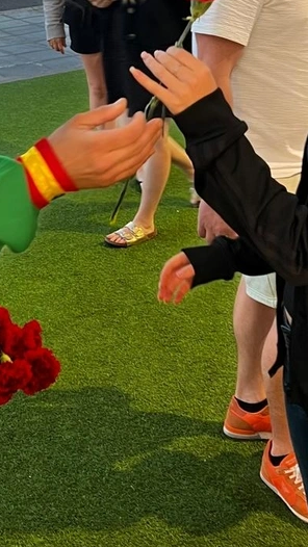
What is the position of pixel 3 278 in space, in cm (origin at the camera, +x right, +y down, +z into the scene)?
(-79, 2, 486)

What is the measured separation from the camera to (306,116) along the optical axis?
3.02m

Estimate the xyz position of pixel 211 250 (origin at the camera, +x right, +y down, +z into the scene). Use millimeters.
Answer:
(131, -55, 2147)

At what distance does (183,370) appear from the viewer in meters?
4.04

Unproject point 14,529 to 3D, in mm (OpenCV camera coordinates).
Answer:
(-462, 839, 3129)

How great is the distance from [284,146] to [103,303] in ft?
5.81

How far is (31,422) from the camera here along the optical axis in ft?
12.2

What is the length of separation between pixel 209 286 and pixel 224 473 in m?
1.54

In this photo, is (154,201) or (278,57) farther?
(154,201)

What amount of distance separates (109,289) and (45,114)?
3.04 metres

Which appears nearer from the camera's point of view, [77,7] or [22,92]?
[77,7]

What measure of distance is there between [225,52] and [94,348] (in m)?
1.71

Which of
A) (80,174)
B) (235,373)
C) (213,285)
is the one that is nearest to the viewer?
(80,174)

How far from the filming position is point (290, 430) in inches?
85.7

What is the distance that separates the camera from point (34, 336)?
6.47 feet

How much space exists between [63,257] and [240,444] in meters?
1.89

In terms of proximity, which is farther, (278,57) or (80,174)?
(278,57)

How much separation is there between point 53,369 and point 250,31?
4.66 feet

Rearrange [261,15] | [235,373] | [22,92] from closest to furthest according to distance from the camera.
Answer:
[261,15] < [235,373] < [22,92]

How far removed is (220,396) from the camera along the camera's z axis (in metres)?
3.86

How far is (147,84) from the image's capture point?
1.61 m

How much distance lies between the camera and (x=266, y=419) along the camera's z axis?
11.7ft

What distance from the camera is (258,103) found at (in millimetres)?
3022
